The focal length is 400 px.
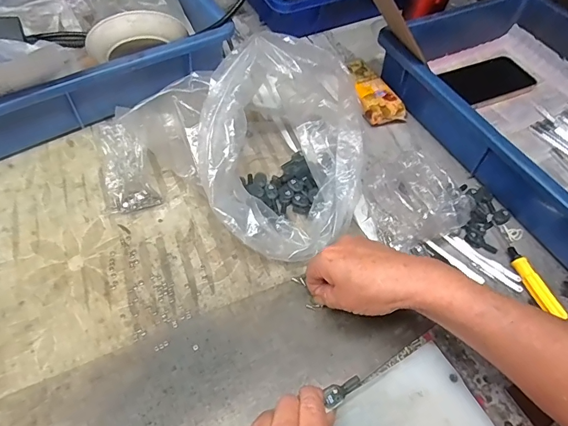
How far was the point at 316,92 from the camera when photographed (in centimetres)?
43.0

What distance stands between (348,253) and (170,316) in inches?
6.91

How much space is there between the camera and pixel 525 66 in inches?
23.76

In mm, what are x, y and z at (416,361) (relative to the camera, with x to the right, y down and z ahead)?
(118, 132, 356)

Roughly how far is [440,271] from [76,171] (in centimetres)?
39.3

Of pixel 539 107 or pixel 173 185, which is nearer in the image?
pixel 173 185

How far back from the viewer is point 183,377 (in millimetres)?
344

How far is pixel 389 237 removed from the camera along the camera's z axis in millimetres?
418

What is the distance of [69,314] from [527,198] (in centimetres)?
46.7

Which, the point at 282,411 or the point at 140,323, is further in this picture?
the point at 140,323

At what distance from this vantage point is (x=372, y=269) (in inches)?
12.46

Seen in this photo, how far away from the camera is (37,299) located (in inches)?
14.67

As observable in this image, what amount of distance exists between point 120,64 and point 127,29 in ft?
0.12

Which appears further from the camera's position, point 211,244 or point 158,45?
point 158,45

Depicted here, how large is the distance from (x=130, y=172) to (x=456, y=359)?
369 mm

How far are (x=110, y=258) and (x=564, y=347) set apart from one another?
389 millimetres

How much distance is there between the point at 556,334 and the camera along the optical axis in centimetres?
28.1

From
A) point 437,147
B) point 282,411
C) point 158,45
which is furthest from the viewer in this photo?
point 437,147

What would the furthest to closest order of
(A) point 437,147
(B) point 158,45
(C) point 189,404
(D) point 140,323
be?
(A) point 437,147 > (B) point 158,45 > (D) point 140,323 > (C) point 189,404

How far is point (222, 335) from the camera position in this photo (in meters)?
0.37

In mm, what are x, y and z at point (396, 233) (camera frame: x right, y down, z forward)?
(115, 21, 415)

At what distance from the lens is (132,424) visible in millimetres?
321

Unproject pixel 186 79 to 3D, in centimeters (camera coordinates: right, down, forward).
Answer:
(-10.0, -13.7, 41.2)
